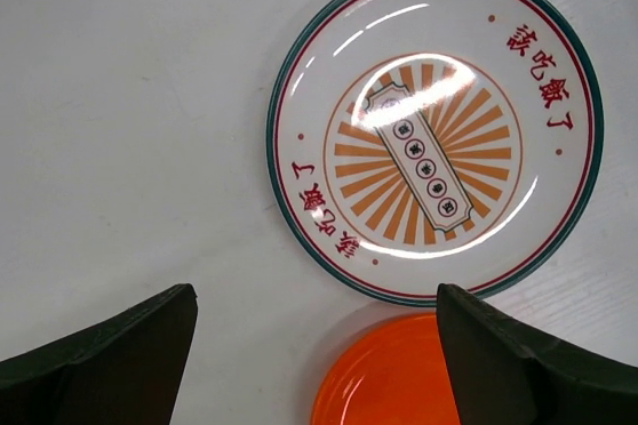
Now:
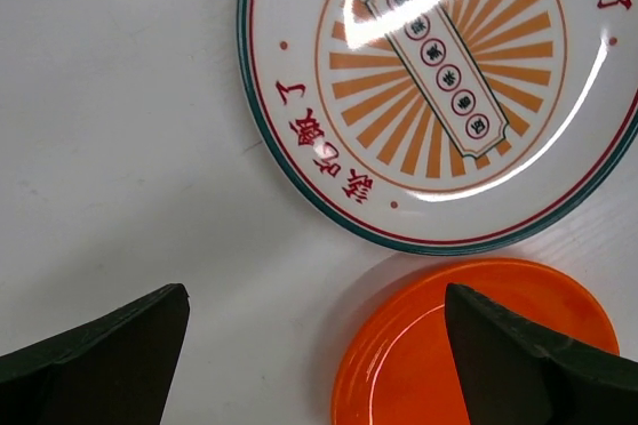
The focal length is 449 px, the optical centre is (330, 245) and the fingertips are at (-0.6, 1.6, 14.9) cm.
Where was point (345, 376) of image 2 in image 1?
[325, 393]
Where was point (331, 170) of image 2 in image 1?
[327, 231]
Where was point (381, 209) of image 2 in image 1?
[364, 264]
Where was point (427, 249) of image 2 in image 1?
[400, 300]
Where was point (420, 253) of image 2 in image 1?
[394, 302]
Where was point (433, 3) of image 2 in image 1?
[417, 113]
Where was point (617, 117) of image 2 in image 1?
[561, 209]
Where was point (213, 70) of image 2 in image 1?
[246, 151]
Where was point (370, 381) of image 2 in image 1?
[345, 400]
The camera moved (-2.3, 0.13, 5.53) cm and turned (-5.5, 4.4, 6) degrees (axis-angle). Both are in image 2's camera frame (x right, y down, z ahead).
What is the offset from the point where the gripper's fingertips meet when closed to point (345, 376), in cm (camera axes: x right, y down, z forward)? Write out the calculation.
Same point in image 1: (325, 393)
Lens distortion: small
Corrected for the turn = (325, 393) rotated by (5.5, -4.4, -6) degrees = (304, 348)
Disparity in x = 304 − 345 = -41 px
Pixels from centre = 304 − 330 = -26 px
Depth = (focal length × move right − pixels from centre × move ahead) / disparity = (449 × (-2.3) − (-26) × 5.53) / (-41) = (-1032.7 − (-143.78)) / (-41) = -888.92 / (-41) = 21.7 cm
Right of the camera = (x − centre x) × depth / focal length = (345 − 330) × 21.7 / 449 = 0.7 cm
Down from the camera = (y − centre y) × depth / focal length = (376 − 245) × 21.7 / 449 = 6.3 cm
Offset = (right, down, depth) − fingertips = (0.7, 6.3, 21.7) − (-0.6, 1.6, 14.9) = (1.3, 4.7, 6.8) cm
Would closing now pinch that exact spot? no
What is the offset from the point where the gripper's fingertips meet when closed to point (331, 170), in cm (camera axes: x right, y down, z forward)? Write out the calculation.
Same point in image 1: (327, 231)
Lens distortion: small
Corrected for the turn = (327, 231) rotated by (5.5, -4.4, -6) degrees = (289, 190)
Disparity in x = 289 − 331 = -42 px
Pixels from centre = 289 − 330 = -41 px
Depth = (focal length × move right − pixels from centre × move ahead) / disparity = (449 × (-2.3) − (-41) × 5.53) / (-42) = (-1032.7 − (-226.73)) / (-42) = -805.97 / (-42) = 19.2 cm
Right of the camera = (x − centre x) × depth / focal length = (331 − 330) × 19.2 / 449 = 0.0 cm
Down from the camera = (y − centre y) × depth / focal length = (170 − 245) × 19.2 / 449 = -3.2 cm
Offset = (right, down, depth) − fingertips = (0.0, -3.2, 19.2) − (-0.6, 1.6, 14.9) = (0.6, -4.8, 4.3) cm
Would closing now pinch that exact spot? no
